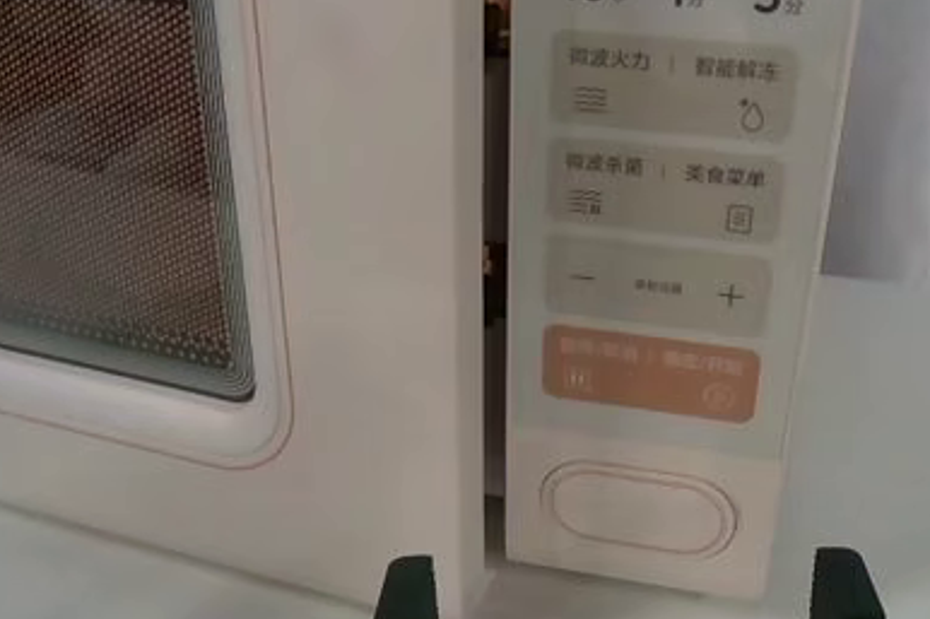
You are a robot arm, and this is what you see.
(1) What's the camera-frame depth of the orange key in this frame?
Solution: 26.2 centimetres.
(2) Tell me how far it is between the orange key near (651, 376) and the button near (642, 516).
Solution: 4.8 centimetres.
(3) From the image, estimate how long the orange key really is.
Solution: 6.0 centimetres.
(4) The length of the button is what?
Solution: 5.7 centimetres.
